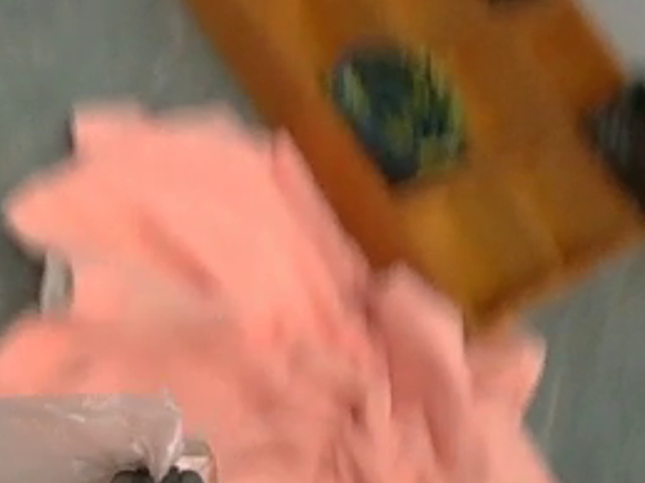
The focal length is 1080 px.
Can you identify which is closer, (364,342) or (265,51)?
(364,342)

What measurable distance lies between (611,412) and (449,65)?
0.237 m

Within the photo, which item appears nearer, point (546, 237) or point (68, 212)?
point (68, 212)

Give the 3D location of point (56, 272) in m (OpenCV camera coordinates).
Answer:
(-0.127, 0.014, 0.500)

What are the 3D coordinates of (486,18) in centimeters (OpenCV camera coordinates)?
(10.1, -14.0, 72.7)

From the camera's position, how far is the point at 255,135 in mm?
650

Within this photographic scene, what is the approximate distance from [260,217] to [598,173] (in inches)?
9.69

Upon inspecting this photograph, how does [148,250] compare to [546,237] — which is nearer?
[148,250]

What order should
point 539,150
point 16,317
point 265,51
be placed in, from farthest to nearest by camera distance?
point 539,150
point 265,51
point 16,317

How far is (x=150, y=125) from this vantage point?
0.590 m

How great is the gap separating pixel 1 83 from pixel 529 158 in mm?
321

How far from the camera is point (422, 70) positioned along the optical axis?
660 millimetres

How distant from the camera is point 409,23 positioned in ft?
2.322

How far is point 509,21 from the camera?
73.8 cm

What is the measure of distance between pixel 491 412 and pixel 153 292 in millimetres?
189

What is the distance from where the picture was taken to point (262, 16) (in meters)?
0.633

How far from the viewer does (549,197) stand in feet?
2.271

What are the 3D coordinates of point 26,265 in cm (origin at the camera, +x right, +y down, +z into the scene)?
(-15.1, 1.1, 53.4)

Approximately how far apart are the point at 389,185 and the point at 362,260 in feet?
0.146

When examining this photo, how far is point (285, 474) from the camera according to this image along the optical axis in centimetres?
53.1

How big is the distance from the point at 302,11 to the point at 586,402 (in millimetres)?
302

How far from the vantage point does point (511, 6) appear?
0.747 metres

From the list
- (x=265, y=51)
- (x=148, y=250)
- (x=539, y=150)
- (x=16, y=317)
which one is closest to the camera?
(x=16, y=317)
